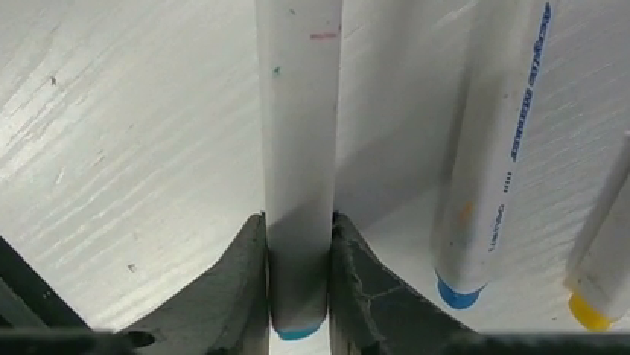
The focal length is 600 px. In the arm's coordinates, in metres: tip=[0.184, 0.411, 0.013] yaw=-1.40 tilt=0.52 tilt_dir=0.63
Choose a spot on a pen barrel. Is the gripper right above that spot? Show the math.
Pen barrel: pixel (299, 11)
Spot straight below the gripper: (303, 215)
Offset right in the image: about 0.008 m
Offset up in the image: about 0.059 m
Image right, in the arm's axes = (cos(yaw), sin(yaw)) = (cos(-1.40), sin(-1.40)) = (0.170, -0.985)
Image up, in the arm's axes = (-sin(yaw), cos(yaw)) = (0.985, 0.170)
Move = offset right * image right + offset up * image up = 0.008 * (0.170, -0.985) + 0.059 * (0.985, 0.170) = (0.059, 0.002) m
New position = tip + move = (0.184, 0.411) + (0.059, 0.002) = (0.243, 0.413) m
Distance to move = sqrt(0.059^2 + 0.002^2) = 0.059 m
Lined up (within 0.02 m)? 0.059 >= 0.02, so no
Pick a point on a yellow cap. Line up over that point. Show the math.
Yellow cap: pixel (586, 311)
Spot straight below the gripper: (303, 215)
Offset right in the image: about 0.068 m
Offset up in the image: about -0.010 m
Image right, in the arm's axes = (cos(yaw), sin(yaw)) = (cos(-1.40), sin(-1.40)) = (0.170, -0.985)
Image up, in the arm's axes = (-sin(yaw), cos(yaw)) = (0.985, 0.170)
Move = offset right * image right + offset up * image up = 0.068 * (0.170, -0.985) + (-0.010) * (0.985, 0.170) = (0.002, -0.069) m
New position = tip + move = (0.184, 0.411) + (0.002, -0.069) = (0.186, 0.342) m
Distance to move = sqrt(0.002^2 + (-0.069)^2) = 0.069 m
Lined up before moving (within 0.02 m)? 0.069 >= 0.02, so no
